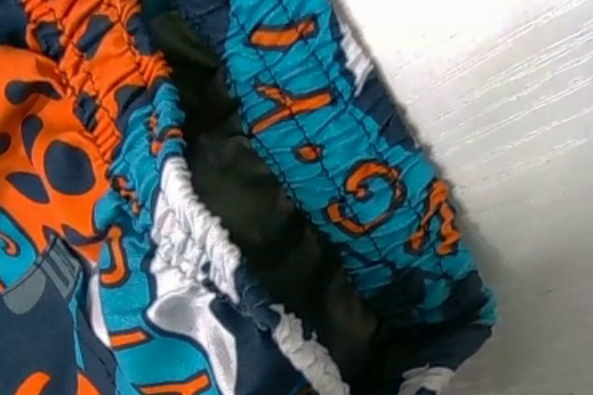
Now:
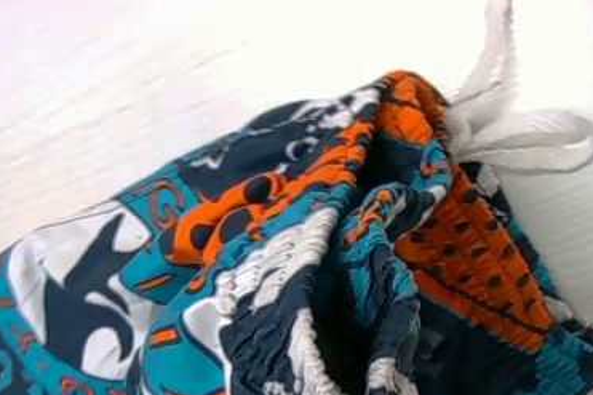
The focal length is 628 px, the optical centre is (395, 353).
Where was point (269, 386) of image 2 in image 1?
moved
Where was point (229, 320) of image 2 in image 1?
moved
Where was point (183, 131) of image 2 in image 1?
out of view
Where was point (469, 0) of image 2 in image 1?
out of view
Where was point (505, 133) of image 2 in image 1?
out of view
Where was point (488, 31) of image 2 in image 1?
out of view
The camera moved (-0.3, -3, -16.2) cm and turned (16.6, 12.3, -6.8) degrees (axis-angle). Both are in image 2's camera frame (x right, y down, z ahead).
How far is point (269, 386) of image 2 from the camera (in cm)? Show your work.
In image 1: it moved, so can't triangulate
Depth ≈ 14.3 cm
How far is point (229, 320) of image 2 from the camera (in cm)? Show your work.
In image 1: it moved, so can't triangulate
Depth ≈ 15.6 cm
